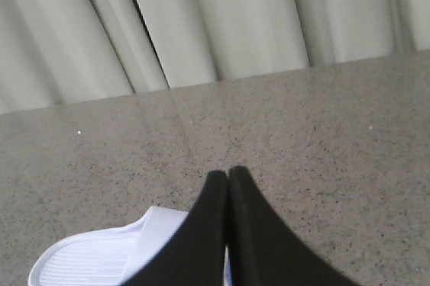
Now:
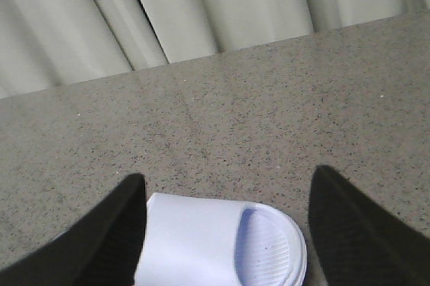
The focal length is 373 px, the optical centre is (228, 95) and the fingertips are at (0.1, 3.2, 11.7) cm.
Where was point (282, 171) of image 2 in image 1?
[274, 193]
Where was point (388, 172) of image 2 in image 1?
[374, 197]
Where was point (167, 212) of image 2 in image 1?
[163, 223]
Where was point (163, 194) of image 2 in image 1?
[159, 208]
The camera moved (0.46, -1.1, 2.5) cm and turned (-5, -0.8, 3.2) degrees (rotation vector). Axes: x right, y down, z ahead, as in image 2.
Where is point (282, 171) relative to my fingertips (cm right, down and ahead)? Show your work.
In image 1: (274, 193)
Lens distortion: small
Without the rotation = (274, 193) rotated by (5, 0.8, -3.2) degrees = (283, 156)
Parallax in y = 156 − 171 = -15 px
Pixels from centre = 156 − 95 = 61 px
Depth = (focal length × move down − pixels from centre × move ahead) / parallax = (373 × (-1.1) − 61 × 2.5) / (-15) = (-410.3 − 152.5) / (-15) = -562.8 / (-15) = 37.5 cm
Right of the camera = (x − centre x) × depth / focal length = (282 − 228) × 37.5 / 373 = 5.4 cm
Down from the camera = (y − centre y) × depth / focal length = (171 − 95) × 37.5 / 373 = 7.6 cm
Offset = (right, down, depth) − fingertips = (5.4, 7.6, 37.5) − (0.1, 3.2, 11.7) = (5.3, 4.4, 25.8) cm
Would closing now pinch that exact spot? no
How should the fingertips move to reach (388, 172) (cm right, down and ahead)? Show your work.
In image 1: (374, 197)
Lens distortion: small
Without the rotation = (374, 197) rotated by (5, 0.8, -3.2) degrees = (382, 155)
Parallax in y = 155 − 172 = -17 px
Pixels from centre = 155 − 95 = 60 px
Depth = (focal length × move down − pixels from centre × move ahead) / parallax = (373 × (-1.1) − 60 × 2.5) / (-17) = (-410.3 − 150) / (-17) = -560.3 / (-17) = 33.0 cm
Right of the camera ≈ 13.9 cm
Down from the camera ≈ 6.8 cm
Offset = (right, down, depth) − fingertips = (13.9, 6.8, 33.0) − (0.1, 3.2, 11.7) = (13.8, 3.6, 21.3) cm
Would closing now pinch that exact spot? no
